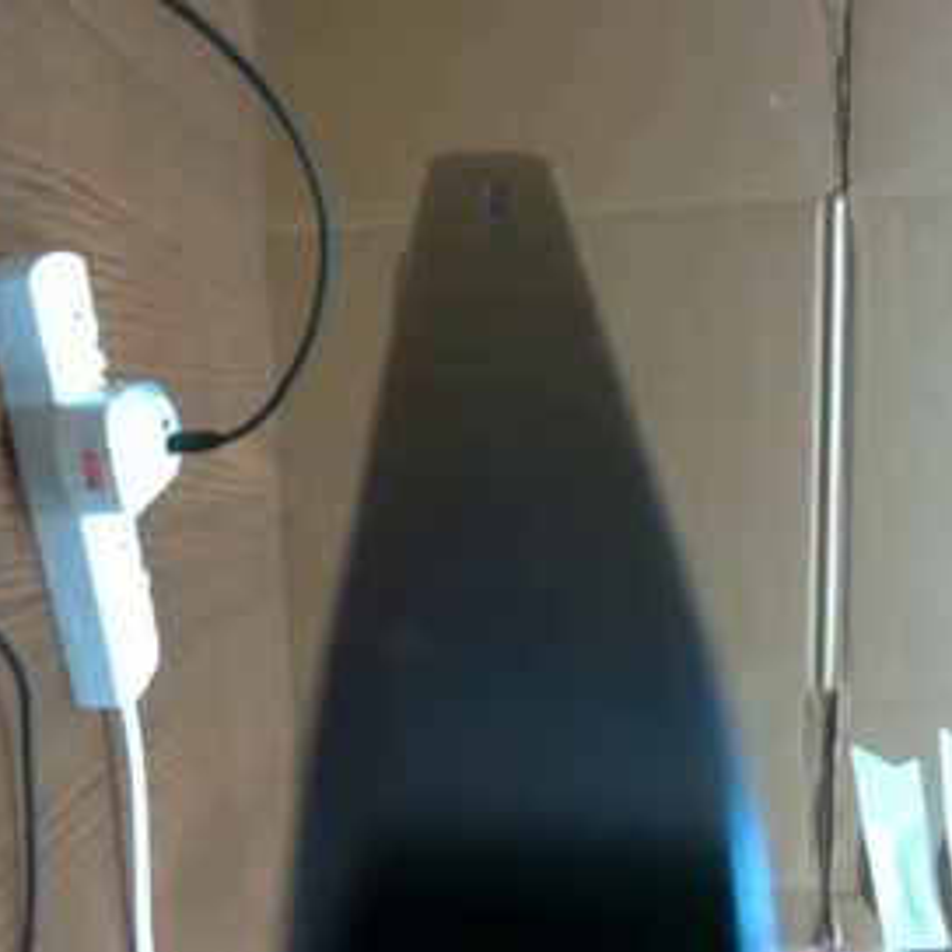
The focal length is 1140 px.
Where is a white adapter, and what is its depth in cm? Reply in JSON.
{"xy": [92, 432], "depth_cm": 46.6}
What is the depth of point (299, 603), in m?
0.956
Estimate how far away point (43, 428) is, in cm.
47.5
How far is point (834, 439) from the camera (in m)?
0.875
